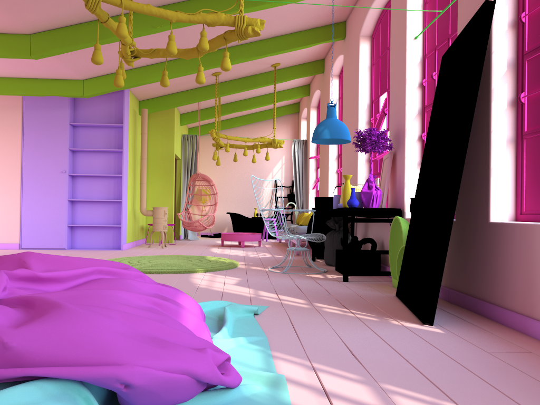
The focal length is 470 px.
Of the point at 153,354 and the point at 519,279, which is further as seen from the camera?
the point at 519,279

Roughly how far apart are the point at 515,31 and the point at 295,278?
10.5ft

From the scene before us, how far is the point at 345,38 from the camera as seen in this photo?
8215 mm

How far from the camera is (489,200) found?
3449 mm

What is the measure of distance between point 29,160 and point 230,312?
687 centimetres

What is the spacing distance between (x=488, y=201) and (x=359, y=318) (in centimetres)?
129

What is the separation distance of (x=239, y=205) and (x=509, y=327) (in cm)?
1147

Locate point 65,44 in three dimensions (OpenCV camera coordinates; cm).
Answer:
(-257, -206, 588)

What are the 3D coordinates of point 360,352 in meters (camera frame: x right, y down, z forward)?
(0.49, 0.78, 2.52)

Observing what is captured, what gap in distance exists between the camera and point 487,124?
3.49 meters

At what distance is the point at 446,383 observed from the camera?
2079 millimetres

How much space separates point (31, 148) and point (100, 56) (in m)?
5.43

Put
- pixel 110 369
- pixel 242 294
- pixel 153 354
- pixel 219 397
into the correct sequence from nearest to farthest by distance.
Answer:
pixel 110 369 → pixel 153 354 → pixel 219 397 → pixel 242 294

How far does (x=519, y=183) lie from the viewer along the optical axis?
3413mm

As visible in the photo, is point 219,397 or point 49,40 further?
point 49,40

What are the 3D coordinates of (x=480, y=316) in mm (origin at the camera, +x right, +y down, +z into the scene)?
(1550, 802, 3449)

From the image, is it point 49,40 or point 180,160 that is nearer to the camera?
point 49,40

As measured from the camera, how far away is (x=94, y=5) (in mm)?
3755

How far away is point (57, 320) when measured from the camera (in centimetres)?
151

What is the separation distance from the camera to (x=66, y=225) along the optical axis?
28.2ft

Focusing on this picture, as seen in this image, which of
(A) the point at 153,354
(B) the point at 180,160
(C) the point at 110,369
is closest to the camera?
(C) the point at 110,369

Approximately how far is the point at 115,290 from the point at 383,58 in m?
5.81

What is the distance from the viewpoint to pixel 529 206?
3.32 meters
